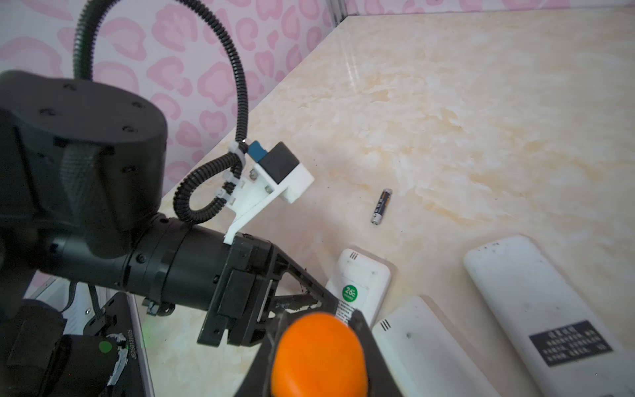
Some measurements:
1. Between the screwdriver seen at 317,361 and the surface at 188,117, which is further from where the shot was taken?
The surface at 188,117 is deeper.
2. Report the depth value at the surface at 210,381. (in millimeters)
The depth is 237 millimeters.
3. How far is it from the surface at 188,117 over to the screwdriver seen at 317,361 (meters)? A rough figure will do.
Close to 0.57 meters.
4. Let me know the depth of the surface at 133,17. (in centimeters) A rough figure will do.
Its depth is about 39 centimeters.
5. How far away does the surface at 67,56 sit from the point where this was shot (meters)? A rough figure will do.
It's 0.36 meters away.
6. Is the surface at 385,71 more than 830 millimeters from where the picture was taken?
No.
